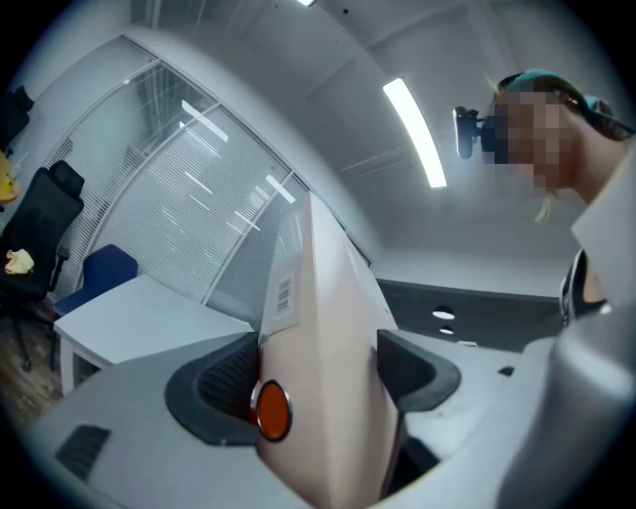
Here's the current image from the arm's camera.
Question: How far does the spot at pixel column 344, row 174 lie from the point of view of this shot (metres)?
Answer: 2.151

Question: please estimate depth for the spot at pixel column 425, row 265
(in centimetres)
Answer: 213.5

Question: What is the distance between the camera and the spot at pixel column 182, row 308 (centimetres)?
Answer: 80.1

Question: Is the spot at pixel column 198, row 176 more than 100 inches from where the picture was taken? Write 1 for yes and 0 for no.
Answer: 0

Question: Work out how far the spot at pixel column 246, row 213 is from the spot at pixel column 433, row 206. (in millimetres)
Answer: 3047

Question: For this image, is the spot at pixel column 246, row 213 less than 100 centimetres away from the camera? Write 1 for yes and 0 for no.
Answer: 0

